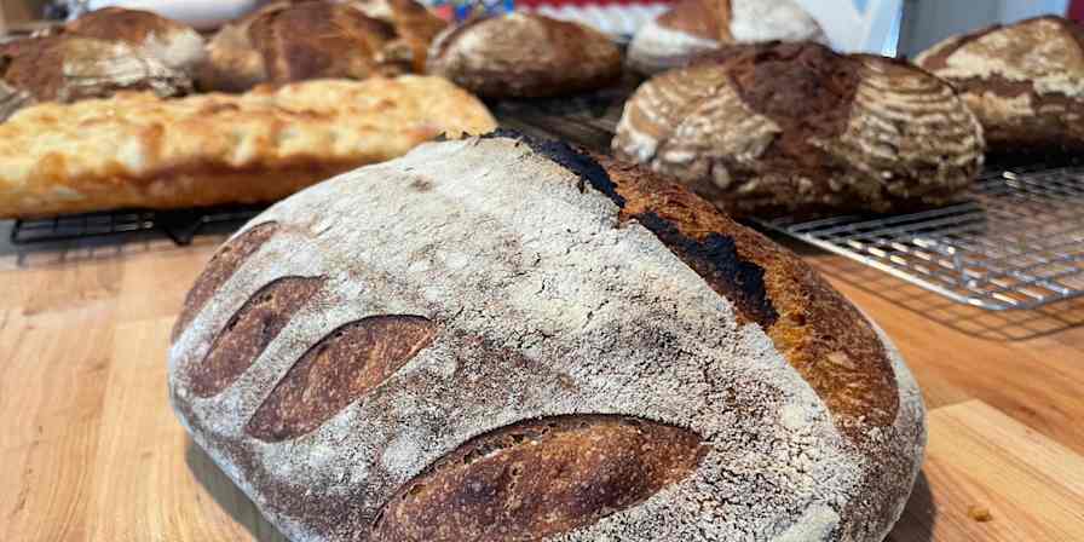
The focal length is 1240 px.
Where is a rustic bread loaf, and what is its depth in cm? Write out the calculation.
Location: (802, 133)
Endpoints: (621, 119), (980, 144)
Apparent size = √((980 - 621)² + (144 - 119)²) = 360 px
True size ≈ 23.0 cm
Distance from the camera = focal length · true size / apparent size = 1240 · 23.0 / 360 = 79.2 cm
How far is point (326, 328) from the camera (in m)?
0.542
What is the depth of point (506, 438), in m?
0.496
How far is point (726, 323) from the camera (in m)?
0.510
